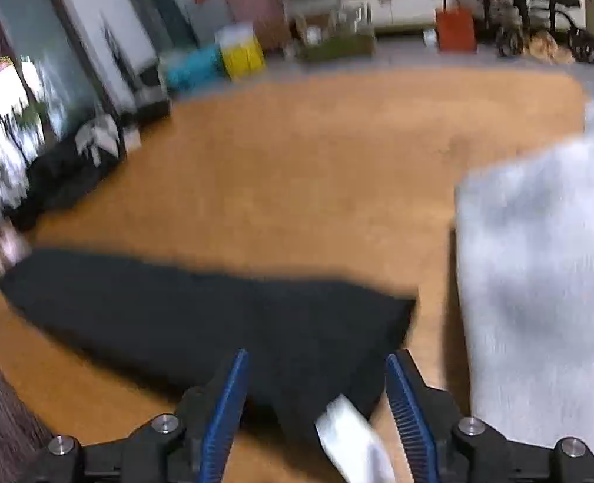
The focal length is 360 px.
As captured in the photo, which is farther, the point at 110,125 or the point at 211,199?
the point at 110,125

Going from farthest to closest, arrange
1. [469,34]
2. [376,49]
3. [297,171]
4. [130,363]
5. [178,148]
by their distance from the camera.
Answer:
[376,49]
[469,34]
[178,148]
[297,171]
[130,363]

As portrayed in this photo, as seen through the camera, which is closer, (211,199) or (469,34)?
(211,199)

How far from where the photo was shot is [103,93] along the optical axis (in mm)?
2398

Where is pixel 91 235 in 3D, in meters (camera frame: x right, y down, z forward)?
(-0.318, -0.011, 0.488)

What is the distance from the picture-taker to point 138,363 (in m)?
0.239

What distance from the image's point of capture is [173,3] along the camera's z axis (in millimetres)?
2525

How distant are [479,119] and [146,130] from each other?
2.333 feet

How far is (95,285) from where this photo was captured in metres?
0.332

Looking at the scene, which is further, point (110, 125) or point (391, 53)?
point (391, 53)

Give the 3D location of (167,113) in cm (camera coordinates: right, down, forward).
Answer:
(-31.4, -30.9, 78.8)

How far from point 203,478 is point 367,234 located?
0.265 meters

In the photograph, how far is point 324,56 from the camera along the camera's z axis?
1989mm

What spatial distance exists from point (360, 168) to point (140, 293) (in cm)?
26.1

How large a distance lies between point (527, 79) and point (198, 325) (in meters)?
0.596

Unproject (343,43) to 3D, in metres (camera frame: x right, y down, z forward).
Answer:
(0.266, -1.184, 1.888)

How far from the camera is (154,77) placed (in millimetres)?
2618

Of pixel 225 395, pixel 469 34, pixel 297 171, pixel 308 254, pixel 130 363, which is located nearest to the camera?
pixel 225 395

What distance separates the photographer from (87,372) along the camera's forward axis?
276 mm

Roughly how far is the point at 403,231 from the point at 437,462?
0.250 metres

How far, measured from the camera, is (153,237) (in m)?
0.417

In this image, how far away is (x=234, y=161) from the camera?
0.496 m

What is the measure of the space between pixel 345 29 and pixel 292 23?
0.497 meters
